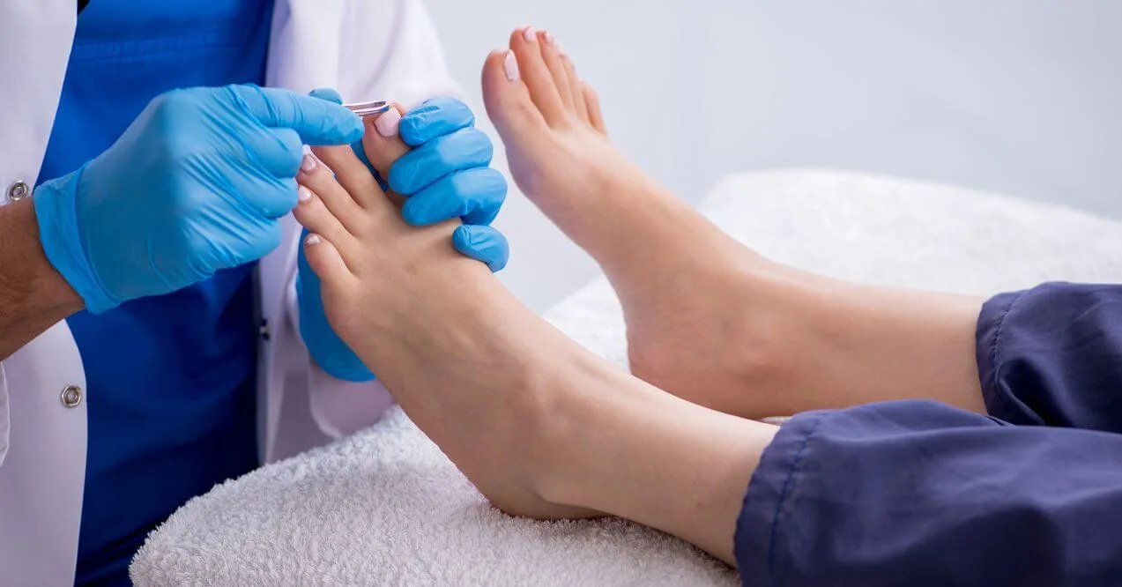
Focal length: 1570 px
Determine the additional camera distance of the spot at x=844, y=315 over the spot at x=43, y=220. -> 16.4 centimetres
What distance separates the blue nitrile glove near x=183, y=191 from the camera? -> 90.1 centimetres
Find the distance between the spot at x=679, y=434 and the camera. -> 94.6 centimetres
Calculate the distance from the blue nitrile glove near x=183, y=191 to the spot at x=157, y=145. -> 3.1 centimetres
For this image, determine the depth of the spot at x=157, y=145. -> 90.4 centimetres
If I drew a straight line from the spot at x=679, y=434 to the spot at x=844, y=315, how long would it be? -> 20.4 centimetres
